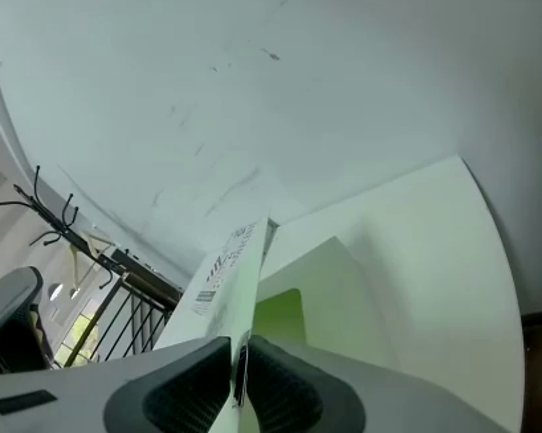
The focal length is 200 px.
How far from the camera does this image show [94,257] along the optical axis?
708 mm

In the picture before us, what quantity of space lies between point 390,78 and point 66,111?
0.808 m

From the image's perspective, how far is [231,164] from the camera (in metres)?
0.408

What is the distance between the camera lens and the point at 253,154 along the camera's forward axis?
1.227 feet

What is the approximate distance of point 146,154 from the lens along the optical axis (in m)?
0.456

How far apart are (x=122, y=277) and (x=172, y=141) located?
2.569 ft

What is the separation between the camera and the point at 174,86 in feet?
1.014

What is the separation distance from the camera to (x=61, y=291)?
3411 mm

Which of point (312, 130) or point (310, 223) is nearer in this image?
point (312, 130)

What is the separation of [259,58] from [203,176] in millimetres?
283

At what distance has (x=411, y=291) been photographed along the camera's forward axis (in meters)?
0.185

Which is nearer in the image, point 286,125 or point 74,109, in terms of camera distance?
point 286,125

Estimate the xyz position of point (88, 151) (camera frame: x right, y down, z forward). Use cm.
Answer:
(-62.3, -25.1, 52.2)

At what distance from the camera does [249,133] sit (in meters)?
0.344

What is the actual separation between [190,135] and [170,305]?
8.926ft

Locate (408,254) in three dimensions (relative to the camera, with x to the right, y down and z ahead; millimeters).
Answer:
(162, 40, 215)

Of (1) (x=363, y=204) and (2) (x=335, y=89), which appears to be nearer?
(2) (x=335, y=89)

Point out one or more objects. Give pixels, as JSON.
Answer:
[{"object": "leaf", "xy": [343, 293]}]
